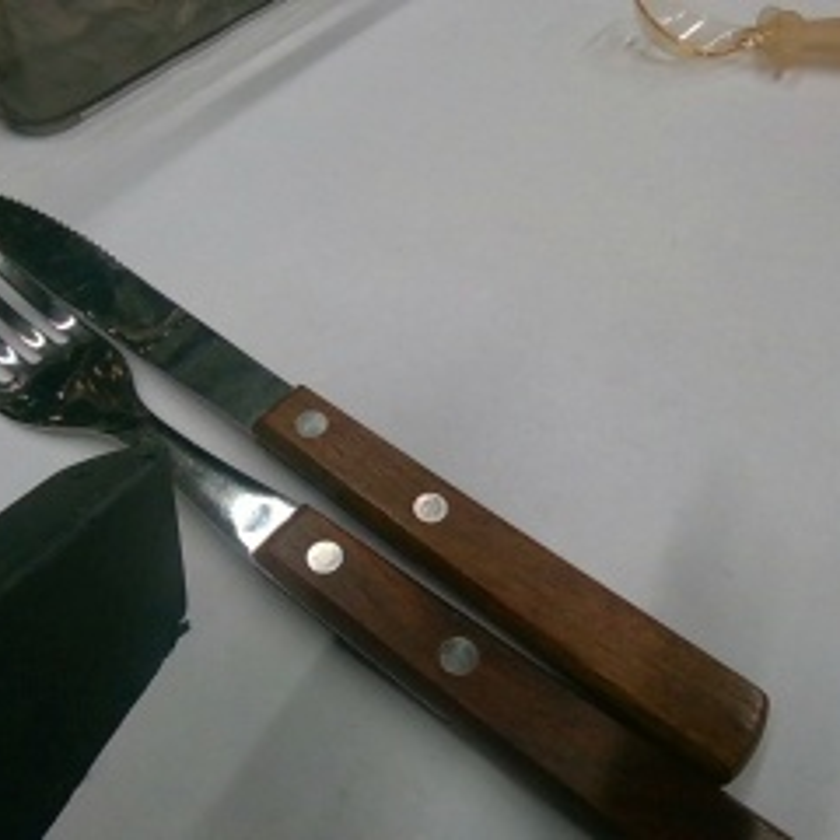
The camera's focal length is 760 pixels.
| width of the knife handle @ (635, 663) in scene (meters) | 0.014 |
